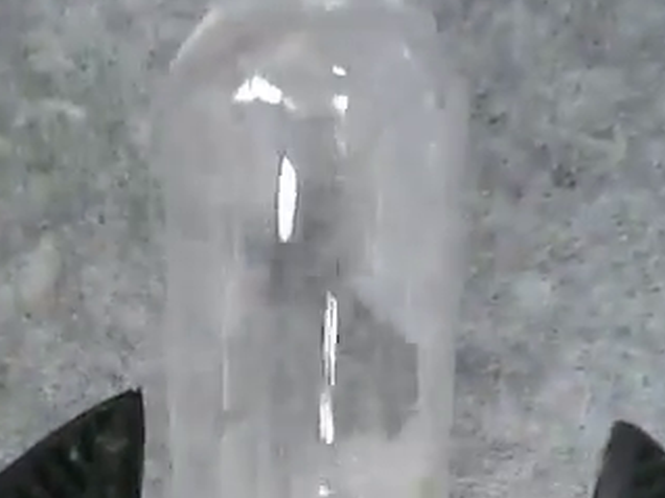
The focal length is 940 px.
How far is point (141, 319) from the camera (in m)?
0.154
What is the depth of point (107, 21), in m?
0.139
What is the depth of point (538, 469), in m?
0.174
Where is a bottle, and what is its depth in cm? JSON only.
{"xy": [312, 128], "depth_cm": 13.3}
